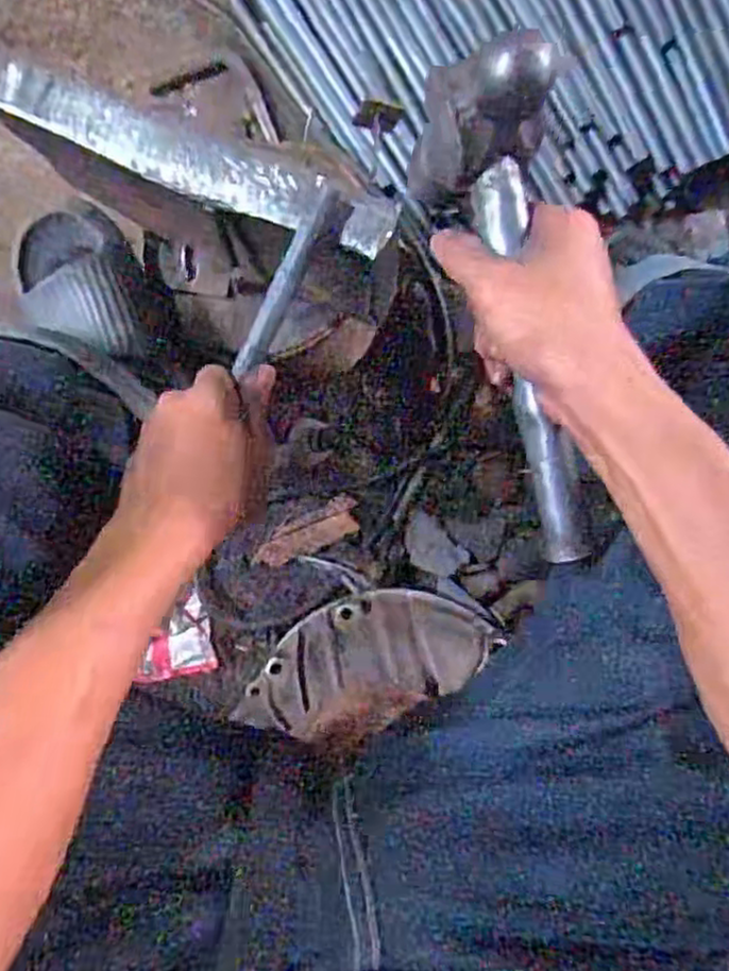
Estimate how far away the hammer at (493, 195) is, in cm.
36.9
